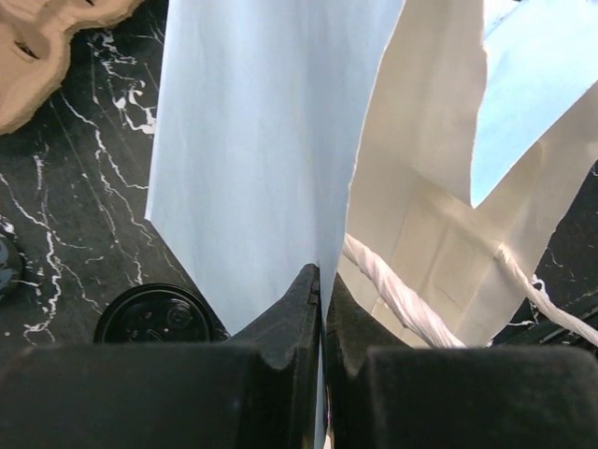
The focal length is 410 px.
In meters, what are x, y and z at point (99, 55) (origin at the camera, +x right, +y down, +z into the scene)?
(-0.165, -0.140, 0.347)

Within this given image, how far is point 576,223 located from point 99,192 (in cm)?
44.4

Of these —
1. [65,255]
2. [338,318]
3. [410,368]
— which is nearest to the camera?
[410,368]

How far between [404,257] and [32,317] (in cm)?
29.2

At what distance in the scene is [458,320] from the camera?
0.236 meters

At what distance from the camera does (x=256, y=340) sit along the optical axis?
82 millimetres

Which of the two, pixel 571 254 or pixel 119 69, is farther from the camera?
pixel 571 254

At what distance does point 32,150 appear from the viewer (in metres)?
0.337

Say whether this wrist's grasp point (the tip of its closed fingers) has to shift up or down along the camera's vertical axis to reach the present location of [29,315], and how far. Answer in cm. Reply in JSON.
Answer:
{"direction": "down", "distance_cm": 5.2}

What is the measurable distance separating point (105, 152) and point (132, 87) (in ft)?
0.193

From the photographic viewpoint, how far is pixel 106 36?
1.142 feet

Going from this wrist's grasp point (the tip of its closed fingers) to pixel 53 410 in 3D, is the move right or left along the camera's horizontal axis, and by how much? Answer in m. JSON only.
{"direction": "left", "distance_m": 0.027}

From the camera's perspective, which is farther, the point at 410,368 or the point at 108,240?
the point at 108,240

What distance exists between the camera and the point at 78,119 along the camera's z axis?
0.342 meters

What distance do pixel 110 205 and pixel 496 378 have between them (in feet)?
1.159

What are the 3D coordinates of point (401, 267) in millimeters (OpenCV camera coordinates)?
(61, 25, 234)

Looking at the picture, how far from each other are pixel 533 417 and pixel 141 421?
0.029 m

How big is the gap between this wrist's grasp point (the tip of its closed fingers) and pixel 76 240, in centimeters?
26.4

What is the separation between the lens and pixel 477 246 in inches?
9.15

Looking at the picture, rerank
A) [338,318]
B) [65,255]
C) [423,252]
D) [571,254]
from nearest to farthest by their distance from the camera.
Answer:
1. [338,318]
2. [423,252]
3. [65,255]
4. [571,254]

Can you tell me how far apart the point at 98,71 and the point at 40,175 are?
9.7 centimetres

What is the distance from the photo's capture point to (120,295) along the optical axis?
31.6 cm

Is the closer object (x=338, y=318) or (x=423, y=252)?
(x=338, y=318)

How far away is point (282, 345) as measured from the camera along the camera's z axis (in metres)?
0.078

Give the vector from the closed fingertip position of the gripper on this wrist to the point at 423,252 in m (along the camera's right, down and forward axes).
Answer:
(0.065, -0.003, 0.083)

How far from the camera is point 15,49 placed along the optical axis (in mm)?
326

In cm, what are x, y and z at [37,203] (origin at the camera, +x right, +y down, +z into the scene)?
(-20.7, -1.7, 33.5)
